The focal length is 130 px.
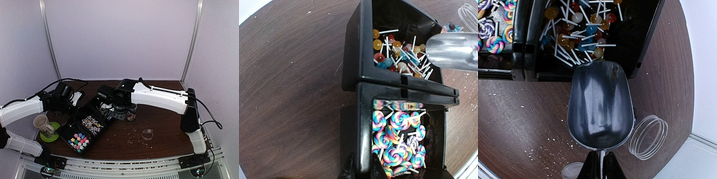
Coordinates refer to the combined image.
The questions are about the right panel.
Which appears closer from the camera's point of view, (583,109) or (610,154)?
(610,154)

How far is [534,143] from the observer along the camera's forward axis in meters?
0.191

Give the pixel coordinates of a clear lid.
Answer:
(571, 171)

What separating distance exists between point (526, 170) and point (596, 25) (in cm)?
29.1

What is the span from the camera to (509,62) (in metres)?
0.117

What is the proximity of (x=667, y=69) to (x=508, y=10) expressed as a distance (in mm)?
376

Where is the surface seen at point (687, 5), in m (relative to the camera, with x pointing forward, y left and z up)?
(0.319, -0.325, 0.308)

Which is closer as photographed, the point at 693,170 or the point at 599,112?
the point at 599,112

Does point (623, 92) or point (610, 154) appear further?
point (623, 92)

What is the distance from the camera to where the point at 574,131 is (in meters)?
0.095

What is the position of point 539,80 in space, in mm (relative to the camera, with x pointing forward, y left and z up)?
(130, 67, 10)

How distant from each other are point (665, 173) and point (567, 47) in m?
0.696

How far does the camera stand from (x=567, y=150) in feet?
0.738

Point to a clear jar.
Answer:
(648, 136)

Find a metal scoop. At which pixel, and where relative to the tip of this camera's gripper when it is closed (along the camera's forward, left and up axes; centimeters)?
(600, 104), offset (1.2, 0.1, 4.1)

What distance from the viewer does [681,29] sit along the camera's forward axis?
0.334 metres

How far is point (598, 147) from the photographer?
3.46 inches

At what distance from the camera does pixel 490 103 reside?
0.479ft

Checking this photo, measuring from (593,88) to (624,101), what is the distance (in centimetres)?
3.0

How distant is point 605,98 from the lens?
4.22 inches
